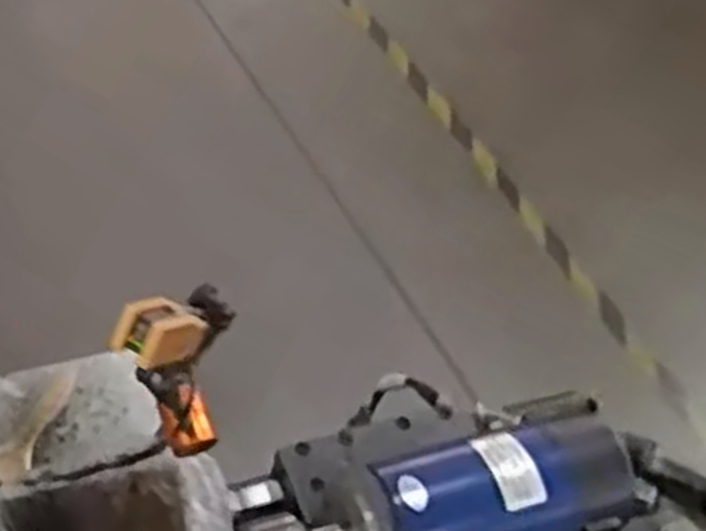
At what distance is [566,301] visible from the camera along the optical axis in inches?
81.75

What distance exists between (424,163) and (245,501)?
150.0cm

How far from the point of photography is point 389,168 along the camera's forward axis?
2288mm

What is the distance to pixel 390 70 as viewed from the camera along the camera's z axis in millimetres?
2280

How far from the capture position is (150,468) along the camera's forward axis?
0.78m

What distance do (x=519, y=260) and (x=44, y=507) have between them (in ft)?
4.80

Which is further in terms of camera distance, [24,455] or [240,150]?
[240,150]

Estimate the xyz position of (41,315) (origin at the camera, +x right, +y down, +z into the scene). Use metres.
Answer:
(-0.539, 0.087, 1.819)

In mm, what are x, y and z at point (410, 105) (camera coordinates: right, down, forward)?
(111, -325, 2257)

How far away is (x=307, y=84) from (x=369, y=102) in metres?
0.17

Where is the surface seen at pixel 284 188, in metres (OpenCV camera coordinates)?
(-0.133, -0.148, 2.079)

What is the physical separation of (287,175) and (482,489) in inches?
54.49

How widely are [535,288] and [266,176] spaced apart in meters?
0.54

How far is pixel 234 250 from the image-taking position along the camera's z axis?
2091 millimetres

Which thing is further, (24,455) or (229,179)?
(229,179)

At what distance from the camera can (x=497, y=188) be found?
2.16 m

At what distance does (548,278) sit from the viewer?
82.00 inches

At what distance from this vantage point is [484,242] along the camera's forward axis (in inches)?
85.08

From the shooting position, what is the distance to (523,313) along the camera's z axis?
2124 millimetres

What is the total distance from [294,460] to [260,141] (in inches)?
52.68
